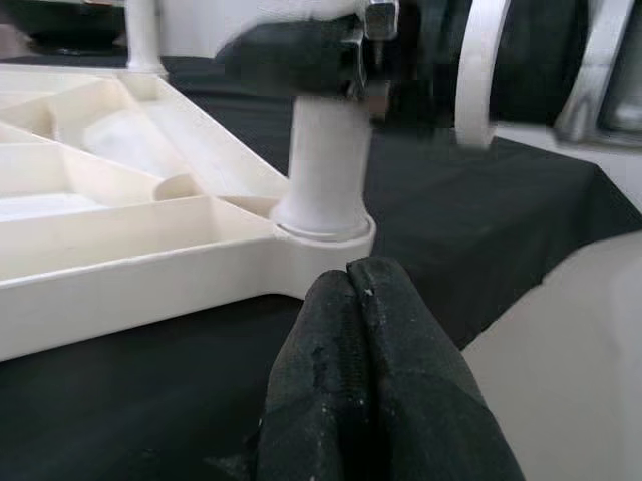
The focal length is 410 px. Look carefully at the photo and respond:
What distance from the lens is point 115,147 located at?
333 millimetres

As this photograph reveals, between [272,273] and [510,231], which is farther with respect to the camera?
[510,231]

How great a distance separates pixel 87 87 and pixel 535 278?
0.512 m

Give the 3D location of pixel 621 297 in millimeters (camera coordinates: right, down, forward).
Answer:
(407, 81, 557)

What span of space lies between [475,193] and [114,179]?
0.323 m

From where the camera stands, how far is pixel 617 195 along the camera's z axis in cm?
52.4

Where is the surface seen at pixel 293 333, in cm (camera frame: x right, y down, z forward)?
(-0.6, 1.7, 7.2)

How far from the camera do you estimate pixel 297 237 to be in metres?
0.185

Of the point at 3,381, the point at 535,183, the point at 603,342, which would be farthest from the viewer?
the point at 603,342

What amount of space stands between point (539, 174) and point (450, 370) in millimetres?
491

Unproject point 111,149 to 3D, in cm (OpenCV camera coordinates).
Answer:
(-17.2, -7.2, 32.9)

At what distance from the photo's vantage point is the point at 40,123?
33.6 cm

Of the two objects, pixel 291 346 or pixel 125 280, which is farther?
pixel 125 280

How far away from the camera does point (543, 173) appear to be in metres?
0.486

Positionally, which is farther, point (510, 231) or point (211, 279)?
point (510, 231)

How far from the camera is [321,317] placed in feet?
0.233

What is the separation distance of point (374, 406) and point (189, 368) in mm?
117

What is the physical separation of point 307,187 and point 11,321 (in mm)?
123

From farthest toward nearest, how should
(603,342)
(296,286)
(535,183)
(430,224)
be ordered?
(603,342) → (535,183) → (430,224) → (296,286)

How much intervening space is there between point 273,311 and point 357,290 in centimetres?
11.2

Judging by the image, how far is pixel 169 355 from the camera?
0.161m

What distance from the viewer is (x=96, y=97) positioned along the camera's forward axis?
41.3 centimetres

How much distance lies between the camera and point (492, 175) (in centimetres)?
46.0
